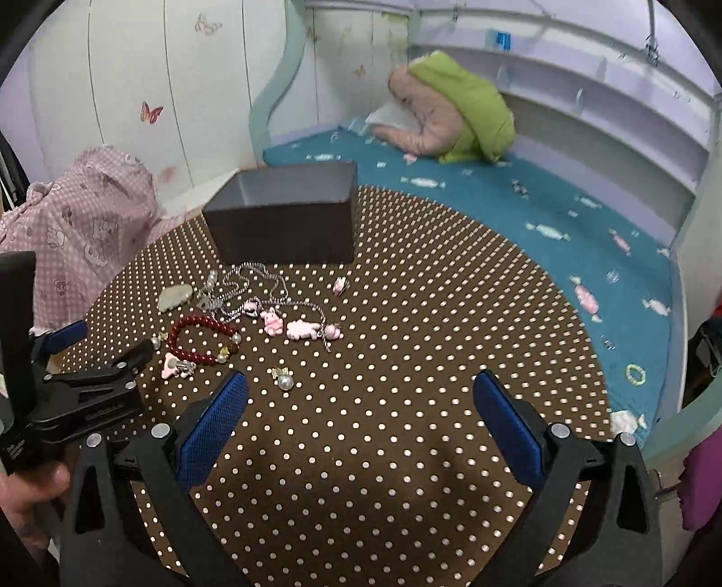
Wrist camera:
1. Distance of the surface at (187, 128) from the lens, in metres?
1.001m
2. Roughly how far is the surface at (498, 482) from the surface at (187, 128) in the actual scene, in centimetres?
159.0cm
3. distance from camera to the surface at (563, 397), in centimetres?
16.0cm
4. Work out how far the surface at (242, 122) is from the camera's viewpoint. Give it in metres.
1.168m
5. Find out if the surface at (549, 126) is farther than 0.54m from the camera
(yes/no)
Yes
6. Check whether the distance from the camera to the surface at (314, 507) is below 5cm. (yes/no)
No
